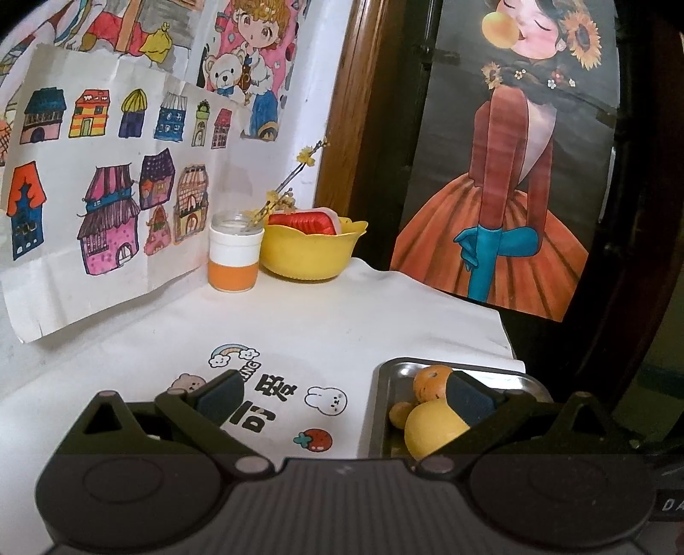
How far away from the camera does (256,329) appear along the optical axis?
0.380m

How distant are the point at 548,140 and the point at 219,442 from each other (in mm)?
966

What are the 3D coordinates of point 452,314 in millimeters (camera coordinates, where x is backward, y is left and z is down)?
(-527, -186, 32)

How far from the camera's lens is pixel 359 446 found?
0.794 ft

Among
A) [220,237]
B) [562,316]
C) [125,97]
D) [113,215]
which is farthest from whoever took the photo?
[562,316]

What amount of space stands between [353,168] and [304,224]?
20.0 centimetres

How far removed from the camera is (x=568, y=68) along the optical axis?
564 mm

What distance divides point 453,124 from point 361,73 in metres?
0.311

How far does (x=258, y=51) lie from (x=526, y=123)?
0.696 m

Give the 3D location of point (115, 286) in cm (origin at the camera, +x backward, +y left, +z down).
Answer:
(-27.8, 24.7, -1.1)

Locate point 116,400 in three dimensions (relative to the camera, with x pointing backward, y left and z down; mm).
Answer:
(-75, 69, 32)

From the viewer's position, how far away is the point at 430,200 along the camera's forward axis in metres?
0.809

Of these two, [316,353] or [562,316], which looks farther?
[562,316]

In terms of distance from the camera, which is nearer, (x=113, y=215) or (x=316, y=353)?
(x=113, y=215)

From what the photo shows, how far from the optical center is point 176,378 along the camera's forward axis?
0.265 m

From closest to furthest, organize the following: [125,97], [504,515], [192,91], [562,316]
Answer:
1. [504,515]
2. [125,97]
3. [192,91]
4. [562,316]

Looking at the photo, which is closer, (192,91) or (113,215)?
(113,215)

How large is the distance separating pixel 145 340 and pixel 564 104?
1.077 m

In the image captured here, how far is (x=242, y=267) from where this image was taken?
43.9 centimetres

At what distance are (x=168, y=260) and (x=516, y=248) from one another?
840mm

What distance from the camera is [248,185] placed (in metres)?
0.511

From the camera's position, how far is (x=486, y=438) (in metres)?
0.069

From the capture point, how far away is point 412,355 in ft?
1.277
